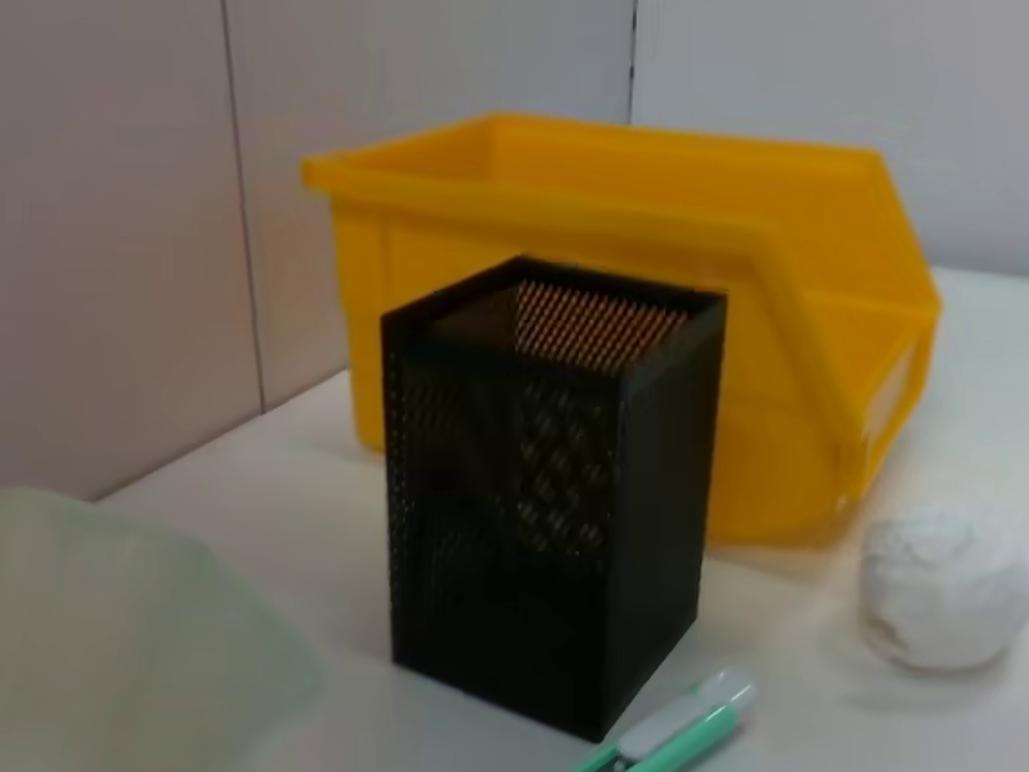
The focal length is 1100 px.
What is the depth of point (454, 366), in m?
0.286
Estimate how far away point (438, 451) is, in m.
0.298
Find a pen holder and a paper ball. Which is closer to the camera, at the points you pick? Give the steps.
Pen holder: at (552, 517), depth ≈ 28.5 cm
Paper ball: at (944, 586), depth ≈ 31.9 cm
Depths: 28.5 < 31.9
Closer to the camera: pen holder
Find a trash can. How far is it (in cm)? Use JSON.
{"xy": [724, 243], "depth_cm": 34.2}
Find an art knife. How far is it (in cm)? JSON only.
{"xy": [633, 771], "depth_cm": 28.2}
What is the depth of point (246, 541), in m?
0.396
